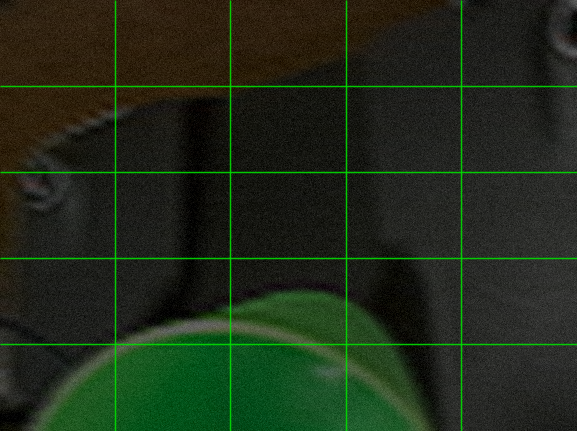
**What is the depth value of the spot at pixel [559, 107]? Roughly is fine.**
415 millimetres

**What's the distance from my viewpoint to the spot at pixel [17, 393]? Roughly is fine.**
637 millimetres

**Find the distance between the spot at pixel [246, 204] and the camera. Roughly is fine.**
588 millimetres

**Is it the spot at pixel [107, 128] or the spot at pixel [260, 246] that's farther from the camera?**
The spot at pixel [107, 128]

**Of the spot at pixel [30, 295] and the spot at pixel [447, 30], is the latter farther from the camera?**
No

